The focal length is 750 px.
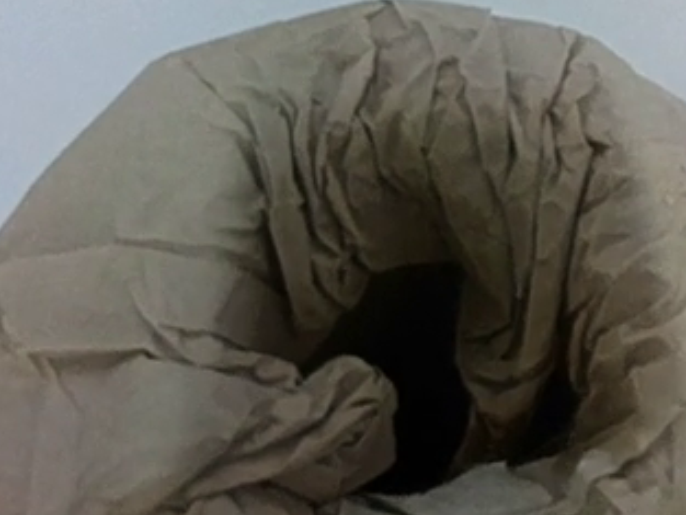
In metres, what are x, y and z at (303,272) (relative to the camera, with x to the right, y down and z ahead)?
(-0.005, 0.002, 0.089)

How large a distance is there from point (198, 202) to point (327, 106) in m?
0.021

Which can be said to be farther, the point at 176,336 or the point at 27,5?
the point at 27,5

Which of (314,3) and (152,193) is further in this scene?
(314,3)

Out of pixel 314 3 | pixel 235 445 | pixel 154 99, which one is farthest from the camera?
pixel 314 3

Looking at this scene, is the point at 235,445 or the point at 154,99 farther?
the point at 154,99

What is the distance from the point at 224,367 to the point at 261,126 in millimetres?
31

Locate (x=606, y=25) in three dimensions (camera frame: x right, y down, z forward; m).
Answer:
(0.093, -0.084, 0.250)

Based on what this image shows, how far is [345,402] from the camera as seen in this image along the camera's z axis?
2.85 inches

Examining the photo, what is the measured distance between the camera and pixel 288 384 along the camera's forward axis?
71mm

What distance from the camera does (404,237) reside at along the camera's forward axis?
0.305 ft

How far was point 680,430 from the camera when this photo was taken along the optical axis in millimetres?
58

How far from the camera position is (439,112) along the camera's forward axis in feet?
0.289

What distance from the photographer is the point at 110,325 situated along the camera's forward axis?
68mm

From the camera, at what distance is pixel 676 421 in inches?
2.32

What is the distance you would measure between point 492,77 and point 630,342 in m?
0.038

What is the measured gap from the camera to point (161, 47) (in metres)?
0.260

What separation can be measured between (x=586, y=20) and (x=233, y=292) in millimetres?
219

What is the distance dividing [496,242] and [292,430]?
35 millimetres

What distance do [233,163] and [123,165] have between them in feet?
0.040

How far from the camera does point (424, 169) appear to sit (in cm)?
8.9

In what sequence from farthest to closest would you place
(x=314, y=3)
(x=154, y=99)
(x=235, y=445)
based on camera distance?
(x=314, y=3) → (x=154, y=99) → (x=235, y=445)

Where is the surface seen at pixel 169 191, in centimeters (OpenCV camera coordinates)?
(-1.8, -0.7, 7.8)
